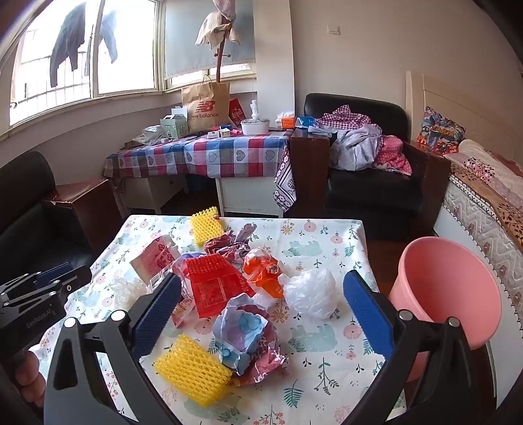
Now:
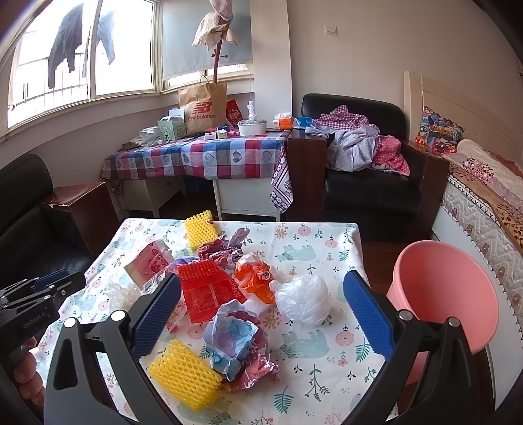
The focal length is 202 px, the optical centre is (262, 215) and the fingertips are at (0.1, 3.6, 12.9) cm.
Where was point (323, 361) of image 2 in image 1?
[331, 354]
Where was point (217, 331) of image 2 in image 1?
[227, 325]
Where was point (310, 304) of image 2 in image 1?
[319, 297]
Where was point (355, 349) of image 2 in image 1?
[363, 343]
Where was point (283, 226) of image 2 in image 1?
[289, 222]
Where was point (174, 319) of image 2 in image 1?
[181, 314]
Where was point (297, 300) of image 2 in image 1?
[306, 293]
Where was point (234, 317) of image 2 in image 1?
[244, 310]
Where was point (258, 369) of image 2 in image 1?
[268, 363]
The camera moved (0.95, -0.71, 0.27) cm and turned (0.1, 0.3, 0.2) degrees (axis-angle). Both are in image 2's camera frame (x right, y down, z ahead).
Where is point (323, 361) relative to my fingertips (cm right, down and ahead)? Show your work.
Match in image 1: (331, 354)
Lens distortion: too large to triangulate
Estimated depth ≈ 17.3 cm
Right of the camera ≈ 6.8 cm
Down from the camera ≈ 16.1 cm
From the fingertips = (right, down, depth) - fingertips = (6.8, 16.1, 17.3) - (0.1, 3.6, 12.9) = (6.7, 12.5, 4.4) cm
Would the fingertips close on that exact spot? no
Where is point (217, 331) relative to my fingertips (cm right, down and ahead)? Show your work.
Match in image 1: (227, 325)
Lens distortion: too large to triangulate
Estimated depth ≈ 18.0 cm
Right of the camera ≈ -4.6 cm
Down from the camera ≈ 12.0 cm
From the fingertips = (right, down, depth) - fingertips = (-4.6, 12.0, 18.0) - (0.1, 3.6, 12.9) = (-4.7, 8.4, 5.1) cm
Would the fingertips close on that exact spot? no
